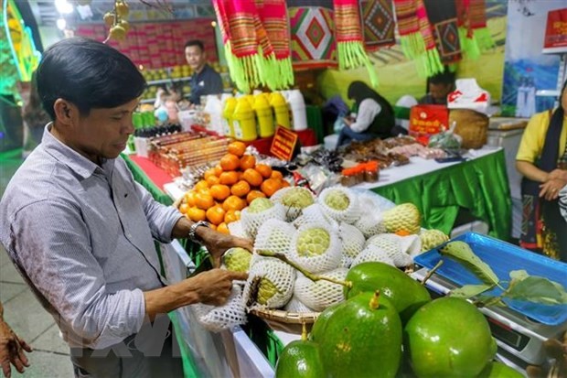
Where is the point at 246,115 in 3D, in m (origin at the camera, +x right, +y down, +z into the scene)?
(-0.28, -0.56, 2.81)

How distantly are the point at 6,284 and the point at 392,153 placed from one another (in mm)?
3806

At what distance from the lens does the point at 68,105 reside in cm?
101

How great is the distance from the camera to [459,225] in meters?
2.96

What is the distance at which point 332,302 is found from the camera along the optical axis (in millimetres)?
1084

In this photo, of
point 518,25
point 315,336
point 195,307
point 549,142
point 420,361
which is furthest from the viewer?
point 518,25

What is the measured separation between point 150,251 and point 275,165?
119 cm

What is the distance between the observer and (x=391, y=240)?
4.26 feet

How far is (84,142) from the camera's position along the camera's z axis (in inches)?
43.0

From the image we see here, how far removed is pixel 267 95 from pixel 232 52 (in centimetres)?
79

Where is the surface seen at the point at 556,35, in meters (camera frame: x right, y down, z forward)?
(1.72, -0.97, 2.33)

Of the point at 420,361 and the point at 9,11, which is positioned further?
the point at 9,11

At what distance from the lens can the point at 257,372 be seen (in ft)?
3.51

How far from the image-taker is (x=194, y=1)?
325 centimetres

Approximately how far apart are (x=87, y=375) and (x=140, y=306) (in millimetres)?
574

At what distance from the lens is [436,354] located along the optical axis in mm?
622

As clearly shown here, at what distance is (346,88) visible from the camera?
23.8 ft

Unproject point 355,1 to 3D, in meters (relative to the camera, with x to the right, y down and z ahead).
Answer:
(0.49, -1.28, 2.53)

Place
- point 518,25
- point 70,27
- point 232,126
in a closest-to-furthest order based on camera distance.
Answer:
1. point 232,126
2. point 518,25
3. point 70,27

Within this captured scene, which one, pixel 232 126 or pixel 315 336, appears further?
pixel 232 126

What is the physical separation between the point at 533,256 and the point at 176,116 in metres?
3.94

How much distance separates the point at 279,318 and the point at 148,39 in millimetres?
7118
